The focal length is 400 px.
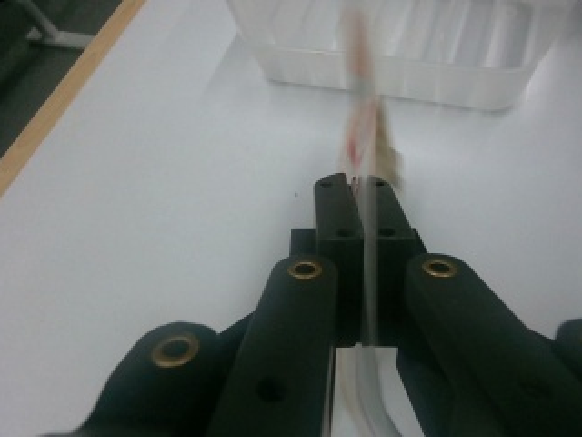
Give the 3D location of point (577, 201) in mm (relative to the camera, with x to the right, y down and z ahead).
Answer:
(186, -11, 240)

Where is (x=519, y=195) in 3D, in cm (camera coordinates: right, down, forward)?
(15.3, -1.5, 25.2)

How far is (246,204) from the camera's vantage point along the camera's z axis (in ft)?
0.998

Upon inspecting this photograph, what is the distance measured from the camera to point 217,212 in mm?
308

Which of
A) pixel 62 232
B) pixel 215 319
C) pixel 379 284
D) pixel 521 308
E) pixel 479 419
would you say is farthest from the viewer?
pixel 62 232

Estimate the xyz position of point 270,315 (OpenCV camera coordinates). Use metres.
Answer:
(-0.003, 0.016, 0.065)

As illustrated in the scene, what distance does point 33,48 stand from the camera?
1.720 meters

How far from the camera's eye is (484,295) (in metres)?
0.066

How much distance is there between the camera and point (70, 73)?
0.452m

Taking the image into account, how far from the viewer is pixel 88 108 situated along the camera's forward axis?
405 mm

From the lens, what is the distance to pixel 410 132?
296mm

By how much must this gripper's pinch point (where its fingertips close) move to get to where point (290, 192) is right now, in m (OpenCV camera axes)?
(-0.014, -0.015, 0.192)

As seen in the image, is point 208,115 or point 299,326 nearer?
point 299,326

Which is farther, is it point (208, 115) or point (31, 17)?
point (31, 17)

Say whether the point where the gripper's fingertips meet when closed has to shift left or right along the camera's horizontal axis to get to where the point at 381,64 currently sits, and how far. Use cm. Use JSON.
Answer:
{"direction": "right", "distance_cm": 5.1}

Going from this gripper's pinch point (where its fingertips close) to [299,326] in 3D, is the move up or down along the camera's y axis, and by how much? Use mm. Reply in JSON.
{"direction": "down", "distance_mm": 22}

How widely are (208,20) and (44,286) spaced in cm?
29.7

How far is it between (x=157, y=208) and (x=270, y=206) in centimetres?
9.5

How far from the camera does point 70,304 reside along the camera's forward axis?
1.004ft

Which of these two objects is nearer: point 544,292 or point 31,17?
point 544,292

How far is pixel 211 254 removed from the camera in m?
0.293

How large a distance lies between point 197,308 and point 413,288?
0.229 metres

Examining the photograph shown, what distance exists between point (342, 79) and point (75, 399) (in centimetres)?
29.7

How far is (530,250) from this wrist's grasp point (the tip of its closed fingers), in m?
0.189

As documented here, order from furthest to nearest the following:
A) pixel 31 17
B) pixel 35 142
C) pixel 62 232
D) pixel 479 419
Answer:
pixel 31 17 > pixel 35 142 > pixel 62 232 > pixel 479 419

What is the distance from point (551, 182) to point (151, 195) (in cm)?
30.0

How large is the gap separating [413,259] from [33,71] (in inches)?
77.59
